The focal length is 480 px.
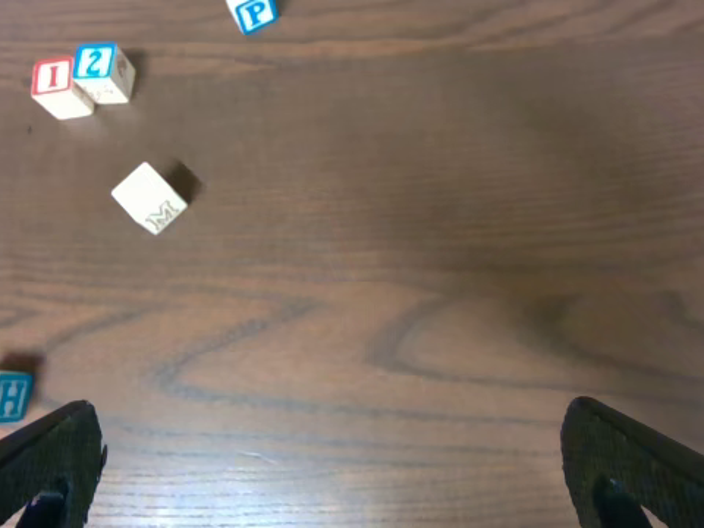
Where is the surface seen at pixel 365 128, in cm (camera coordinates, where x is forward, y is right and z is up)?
(33.5, 0.9, 9.5)

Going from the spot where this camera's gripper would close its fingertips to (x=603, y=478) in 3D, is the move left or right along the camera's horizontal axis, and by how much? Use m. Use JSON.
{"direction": "right", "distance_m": 0.047}

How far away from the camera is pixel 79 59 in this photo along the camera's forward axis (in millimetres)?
329

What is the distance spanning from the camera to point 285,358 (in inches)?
11.60

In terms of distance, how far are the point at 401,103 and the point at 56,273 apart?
0.270 m

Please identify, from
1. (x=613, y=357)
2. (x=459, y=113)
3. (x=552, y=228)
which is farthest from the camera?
(x=459, y=113)

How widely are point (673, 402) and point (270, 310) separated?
0.240m

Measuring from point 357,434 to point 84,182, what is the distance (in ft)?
0.858

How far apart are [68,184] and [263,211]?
151 millimetres

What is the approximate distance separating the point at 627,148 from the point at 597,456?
0.295 meters

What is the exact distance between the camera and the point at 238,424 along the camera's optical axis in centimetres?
28.6

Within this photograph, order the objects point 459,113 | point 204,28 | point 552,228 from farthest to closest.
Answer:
1. point 204,28
2. point 459,113
3. point 552,228

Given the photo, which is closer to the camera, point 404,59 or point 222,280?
point 222,280

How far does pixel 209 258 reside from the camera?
315mm

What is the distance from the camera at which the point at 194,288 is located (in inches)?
12.21

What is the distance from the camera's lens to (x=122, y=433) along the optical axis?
28.8 centimetres

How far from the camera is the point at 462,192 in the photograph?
0.317 m

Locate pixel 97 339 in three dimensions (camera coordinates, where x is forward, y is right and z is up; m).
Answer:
(0.305, -0.169, -0.050)

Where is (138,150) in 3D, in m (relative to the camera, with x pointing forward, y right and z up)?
(0.341, -0.158, 0.084)

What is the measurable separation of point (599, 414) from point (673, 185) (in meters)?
0.286

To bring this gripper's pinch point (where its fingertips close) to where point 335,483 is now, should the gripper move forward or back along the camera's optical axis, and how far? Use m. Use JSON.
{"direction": "forward", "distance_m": 0.179}

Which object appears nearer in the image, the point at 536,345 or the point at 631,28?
the point at 536,345

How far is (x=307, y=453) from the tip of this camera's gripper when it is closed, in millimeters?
201

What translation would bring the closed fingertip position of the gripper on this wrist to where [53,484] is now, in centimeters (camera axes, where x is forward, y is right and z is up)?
(-1.4, -4.7, -0.5)

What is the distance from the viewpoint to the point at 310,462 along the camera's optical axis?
278 mm

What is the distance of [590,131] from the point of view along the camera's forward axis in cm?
32.4

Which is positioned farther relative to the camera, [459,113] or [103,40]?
[103,40]
